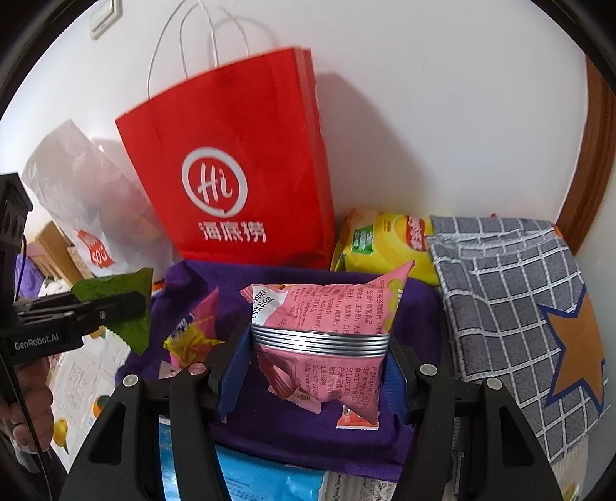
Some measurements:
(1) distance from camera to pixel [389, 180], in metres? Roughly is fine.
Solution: 0.31 m.
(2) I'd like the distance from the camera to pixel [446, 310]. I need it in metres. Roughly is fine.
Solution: 0.20 m.
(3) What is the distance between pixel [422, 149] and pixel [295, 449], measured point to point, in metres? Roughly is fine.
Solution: 0.37 m.
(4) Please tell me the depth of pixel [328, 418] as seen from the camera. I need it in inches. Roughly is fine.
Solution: 7 in.
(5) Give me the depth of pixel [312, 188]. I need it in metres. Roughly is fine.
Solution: 0.21 m.
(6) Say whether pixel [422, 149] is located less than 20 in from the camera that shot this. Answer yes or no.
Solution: Yes.
